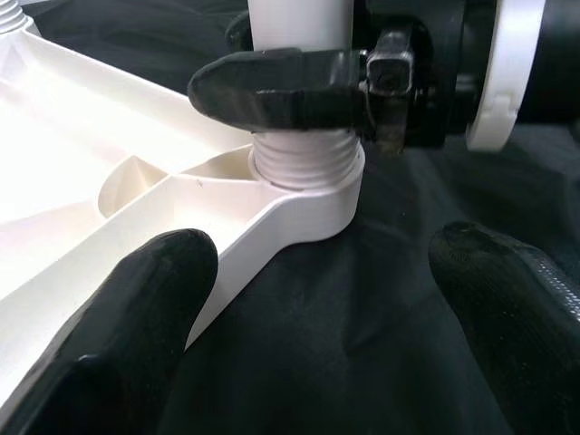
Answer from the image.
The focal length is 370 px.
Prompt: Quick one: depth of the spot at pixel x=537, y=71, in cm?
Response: 9.3 centimetres

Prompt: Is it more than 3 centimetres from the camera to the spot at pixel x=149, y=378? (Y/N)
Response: Y

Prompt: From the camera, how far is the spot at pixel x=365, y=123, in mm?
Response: 107 millimetres

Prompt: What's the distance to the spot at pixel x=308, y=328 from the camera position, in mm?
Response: 155 millimetres

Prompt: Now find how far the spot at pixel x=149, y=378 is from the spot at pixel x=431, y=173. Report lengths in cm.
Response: 19.1 centimetres

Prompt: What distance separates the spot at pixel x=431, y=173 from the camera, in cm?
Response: 21.5 centimetres

